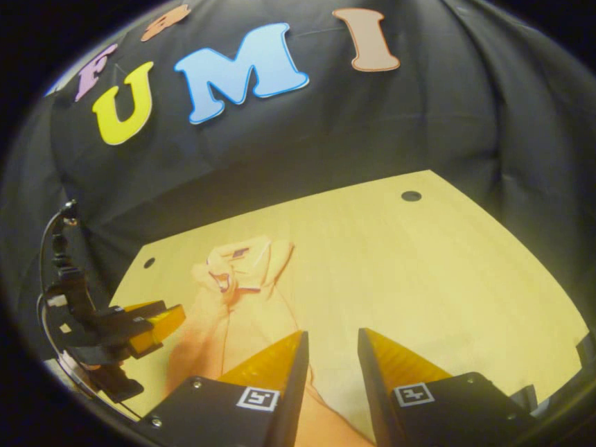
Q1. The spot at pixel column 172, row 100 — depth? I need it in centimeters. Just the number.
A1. 51.6

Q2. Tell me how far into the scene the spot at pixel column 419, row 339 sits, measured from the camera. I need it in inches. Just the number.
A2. 8.8

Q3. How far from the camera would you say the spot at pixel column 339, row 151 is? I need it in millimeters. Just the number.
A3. 602

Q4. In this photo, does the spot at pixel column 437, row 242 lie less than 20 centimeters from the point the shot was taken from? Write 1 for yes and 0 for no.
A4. 0

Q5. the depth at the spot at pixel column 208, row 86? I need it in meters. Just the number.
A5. 0.499

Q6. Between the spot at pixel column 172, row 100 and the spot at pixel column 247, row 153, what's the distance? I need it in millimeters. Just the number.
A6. 349

